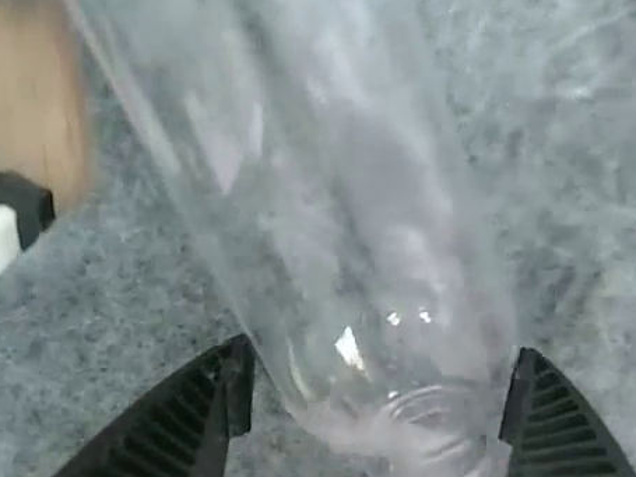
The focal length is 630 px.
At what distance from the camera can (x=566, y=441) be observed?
3.87 inches

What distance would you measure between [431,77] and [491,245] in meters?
0.036

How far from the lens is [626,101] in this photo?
123 millimetres

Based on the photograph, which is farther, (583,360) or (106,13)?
(583,360)

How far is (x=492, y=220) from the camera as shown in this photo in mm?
127

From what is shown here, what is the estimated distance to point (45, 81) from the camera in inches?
4.38

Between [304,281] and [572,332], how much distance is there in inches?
2.29

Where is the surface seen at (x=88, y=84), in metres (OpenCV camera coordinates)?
(-0.042, -0.028, 0.117)

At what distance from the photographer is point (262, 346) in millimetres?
132

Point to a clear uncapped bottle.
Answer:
(322,200)

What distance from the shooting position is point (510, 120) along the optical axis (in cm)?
12.2

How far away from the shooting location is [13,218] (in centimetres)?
11.0

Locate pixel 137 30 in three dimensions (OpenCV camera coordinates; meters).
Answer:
(-0.032, -0.038, 0.115)

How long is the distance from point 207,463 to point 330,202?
0.054 metres

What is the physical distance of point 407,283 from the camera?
130mm

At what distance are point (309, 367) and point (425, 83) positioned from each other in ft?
0.204
